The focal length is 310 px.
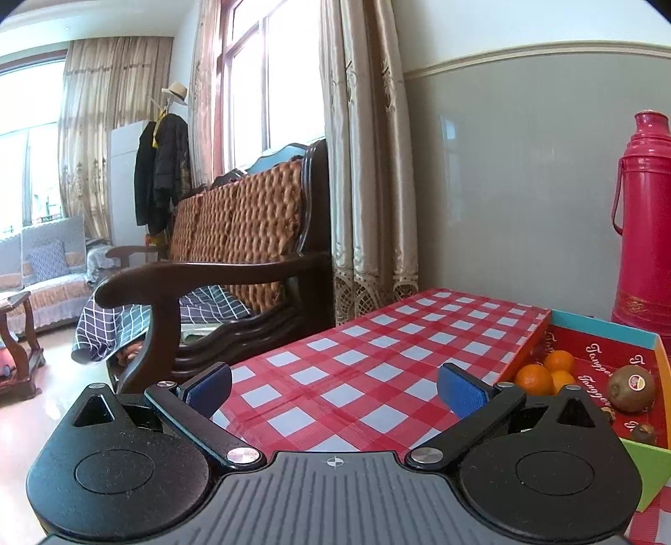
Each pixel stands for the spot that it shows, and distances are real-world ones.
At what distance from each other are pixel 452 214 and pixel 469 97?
0.926ft

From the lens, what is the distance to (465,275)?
0.67 m

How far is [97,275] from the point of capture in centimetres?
183.3

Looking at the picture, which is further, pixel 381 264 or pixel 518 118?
pixel 381 264

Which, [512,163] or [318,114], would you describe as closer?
[512,163]

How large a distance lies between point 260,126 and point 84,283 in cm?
174.6

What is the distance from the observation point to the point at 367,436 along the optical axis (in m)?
0.24

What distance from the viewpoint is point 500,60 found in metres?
0.47

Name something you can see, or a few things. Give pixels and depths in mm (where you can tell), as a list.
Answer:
- colourful cardboard box (604, 330)
- dark wooden armchair (218, 268): 614 mm
- thermos (646, 226)
- brown kiwi (631, 387)

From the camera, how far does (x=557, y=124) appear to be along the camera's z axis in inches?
16.97

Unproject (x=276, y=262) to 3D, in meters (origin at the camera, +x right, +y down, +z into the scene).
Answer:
(-0.137, -0.064, 0.712)

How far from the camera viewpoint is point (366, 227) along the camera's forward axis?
0.67 m

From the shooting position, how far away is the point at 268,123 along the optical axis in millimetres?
1322

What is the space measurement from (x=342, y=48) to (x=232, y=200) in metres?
0.76

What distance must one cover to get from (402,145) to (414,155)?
8.1 centimetres

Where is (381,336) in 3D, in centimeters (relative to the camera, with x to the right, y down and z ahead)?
(6.5, 6.6, 43.9)

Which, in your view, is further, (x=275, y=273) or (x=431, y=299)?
(x=275, y=273)

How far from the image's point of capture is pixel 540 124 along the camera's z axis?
1.505ft
